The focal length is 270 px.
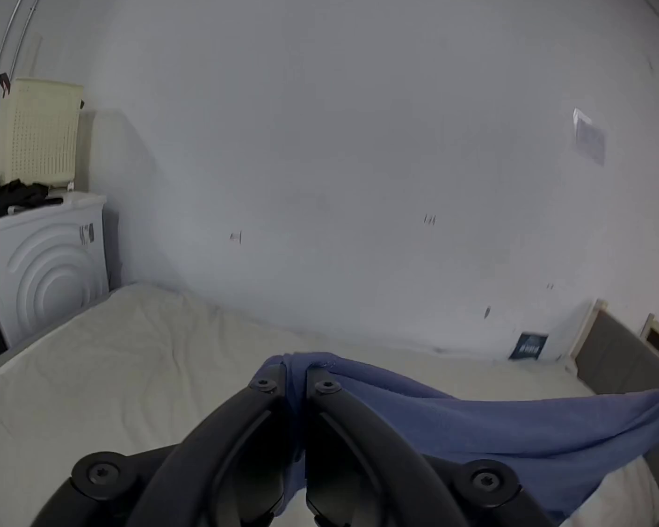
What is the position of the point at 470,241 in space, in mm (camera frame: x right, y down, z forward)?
(480, -67, 827)

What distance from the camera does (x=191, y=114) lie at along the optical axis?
779 mm

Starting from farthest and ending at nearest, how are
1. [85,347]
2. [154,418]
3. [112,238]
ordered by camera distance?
[112,238] > [85,347] > [154,418]

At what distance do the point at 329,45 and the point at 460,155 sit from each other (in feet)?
1.82

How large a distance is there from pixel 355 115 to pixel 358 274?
1.702 feet

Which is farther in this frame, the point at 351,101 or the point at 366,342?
the point at 366,342

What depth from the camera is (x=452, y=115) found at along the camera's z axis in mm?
711

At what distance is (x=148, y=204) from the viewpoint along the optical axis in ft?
2.96

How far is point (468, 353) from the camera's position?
0.94 m

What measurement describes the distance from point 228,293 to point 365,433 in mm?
997

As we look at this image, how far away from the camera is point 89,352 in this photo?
481mm

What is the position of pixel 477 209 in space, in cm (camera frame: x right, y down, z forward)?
(49.6, -17.1, 79.4)

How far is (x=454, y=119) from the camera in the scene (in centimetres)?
71.4

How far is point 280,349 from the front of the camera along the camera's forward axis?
2.496 ft

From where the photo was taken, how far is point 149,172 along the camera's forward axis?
86.2 centimetres

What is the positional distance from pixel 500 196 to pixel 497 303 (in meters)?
0.39

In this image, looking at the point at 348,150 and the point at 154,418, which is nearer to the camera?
the point at 154,418

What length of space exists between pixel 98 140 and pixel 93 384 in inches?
43.66

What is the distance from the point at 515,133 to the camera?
0.70m

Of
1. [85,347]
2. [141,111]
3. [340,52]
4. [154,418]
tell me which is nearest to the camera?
[154,418]

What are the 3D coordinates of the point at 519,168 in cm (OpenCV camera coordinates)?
(66.1, -31.1, 73.2)

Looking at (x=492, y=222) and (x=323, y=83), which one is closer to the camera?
(x=323, y=83)

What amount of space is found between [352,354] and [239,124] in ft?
2.79
